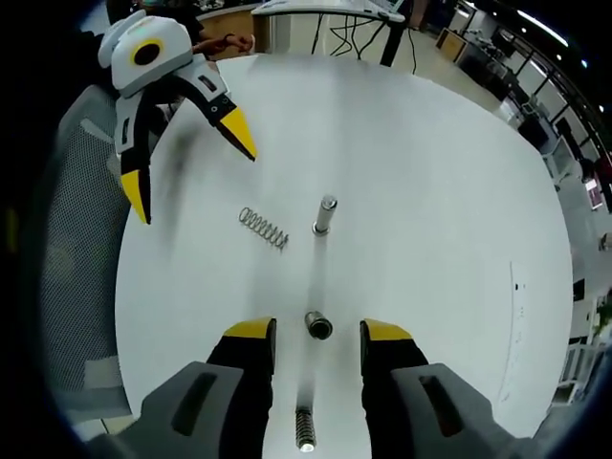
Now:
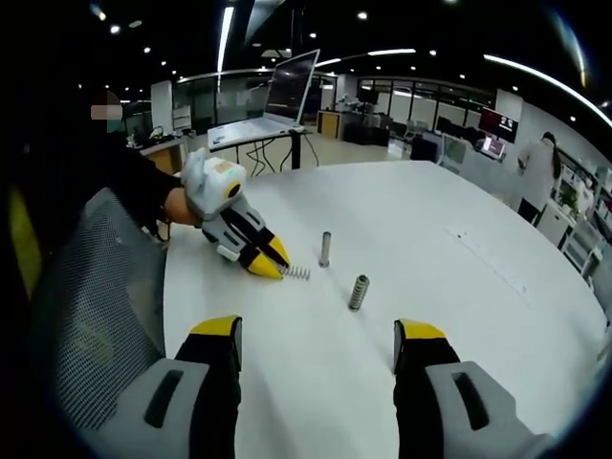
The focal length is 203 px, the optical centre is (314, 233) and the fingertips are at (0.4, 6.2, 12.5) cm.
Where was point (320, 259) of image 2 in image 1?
[317, 224]
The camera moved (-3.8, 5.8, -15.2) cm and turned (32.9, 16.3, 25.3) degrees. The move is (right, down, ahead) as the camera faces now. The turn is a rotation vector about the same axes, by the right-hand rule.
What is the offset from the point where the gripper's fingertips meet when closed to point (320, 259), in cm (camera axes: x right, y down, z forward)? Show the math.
Match in image 1: (317, 224)
Lens distortion: small
Corrected for the turn = (317, 224) rotated by (-32.9, -16.3, -25.3) degrees = (279, 365)
Shift in y = 365 − 259 = 106 px
Pixels from centre = 365 − 233 = 132 px
Depth = (focal length × move down − pixels from centre × move ahead) / shift = (203 × 5.8 − 132 × (-15.2)) / 106 = (1177.4 − (-2006.4)) / 106 = 3183.8 / 106 = 30.0 cm
Right of the camera = (x − centre x) × depth / focal length = (320 − 314) × 30.0 / 203 = 0.9 cm
Down from the camera = (y − centre y) × depth / focal length = (259 − 233) × 30.0 / 203 = 3.8 cm
Offset = (right, down, depth) − fingertips = (0.9, 3.8, 30.0) − (0.4, 6.2, 12.5) = (0.5, -2.4, 17.5) cm
Is that point where the fingertips would close? no
